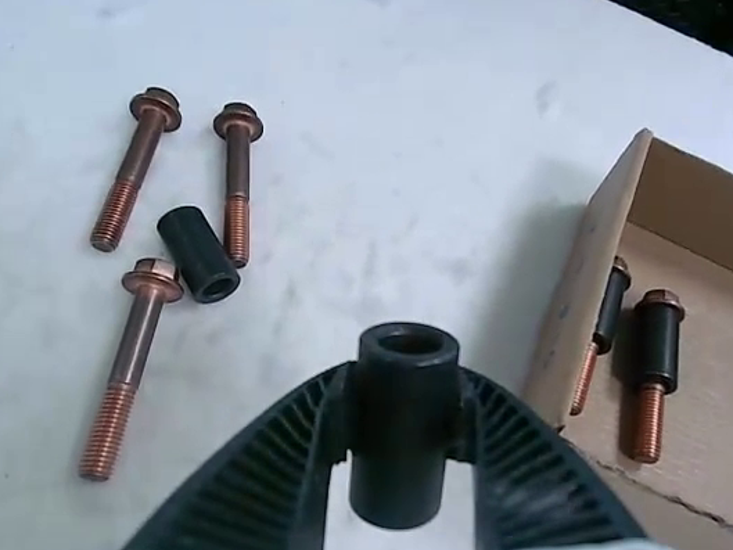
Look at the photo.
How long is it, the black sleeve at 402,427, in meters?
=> 0.042
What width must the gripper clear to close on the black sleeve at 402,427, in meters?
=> 0.022
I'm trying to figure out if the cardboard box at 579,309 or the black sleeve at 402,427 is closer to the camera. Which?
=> black sleeve
